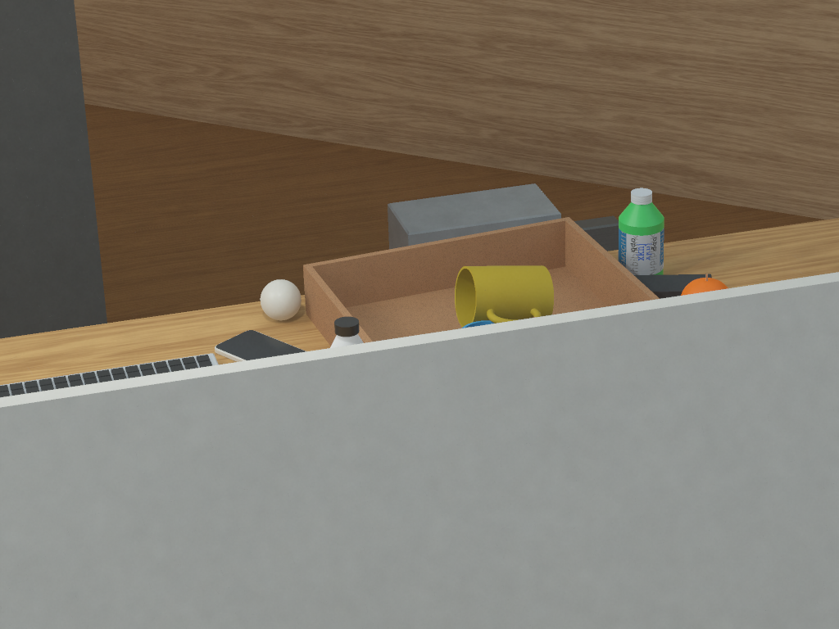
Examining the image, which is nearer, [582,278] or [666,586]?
[666,586]

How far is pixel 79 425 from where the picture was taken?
2.138 metres

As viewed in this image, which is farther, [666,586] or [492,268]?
[492,268]

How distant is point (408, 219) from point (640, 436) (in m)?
2.779

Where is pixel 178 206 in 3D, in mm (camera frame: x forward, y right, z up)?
(5945, -631, 282)

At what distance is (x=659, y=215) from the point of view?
3.192 meters

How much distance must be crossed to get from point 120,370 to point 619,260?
0.733 m

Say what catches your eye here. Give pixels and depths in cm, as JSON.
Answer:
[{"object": "ball", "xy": [280, 300], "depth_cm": 311.8}, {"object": "mug", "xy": [503, 293], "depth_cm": 294.6}]

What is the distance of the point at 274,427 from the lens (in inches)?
86.37

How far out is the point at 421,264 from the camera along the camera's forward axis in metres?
3.190

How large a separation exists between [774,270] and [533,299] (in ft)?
1.513

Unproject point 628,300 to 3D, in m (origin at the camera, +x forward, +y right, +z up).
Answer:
(3.079, 0.283, 0.018)

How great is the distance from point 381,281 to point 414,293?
5.7 cm

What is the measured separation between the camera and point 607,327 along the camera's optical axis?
2246 millimetres

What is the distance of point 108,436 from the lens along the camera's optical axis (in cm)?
215.1

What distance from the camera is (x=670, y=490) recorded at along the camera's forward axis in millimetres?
2348

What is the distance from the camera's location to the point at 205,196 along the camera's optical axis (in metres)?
5.999

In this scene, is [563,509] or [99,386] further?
[563,509]
